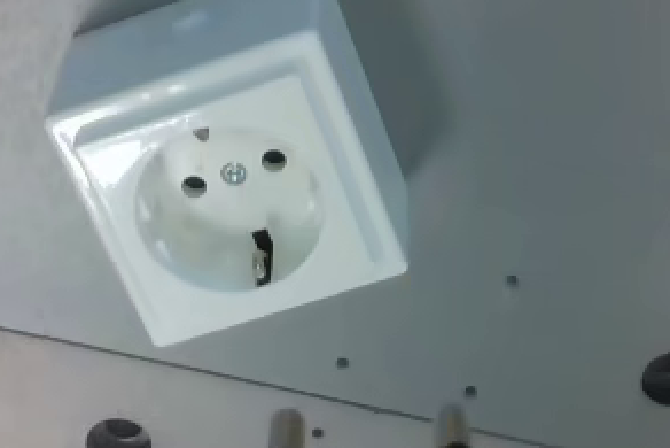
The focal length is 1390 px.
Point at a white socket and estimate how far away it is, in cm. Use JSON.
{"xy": [212, 122], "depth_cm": 28.1}
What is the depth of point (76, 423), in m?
0.383
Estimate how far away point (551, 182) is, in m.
0.345
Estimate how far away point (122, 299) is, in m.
0.362
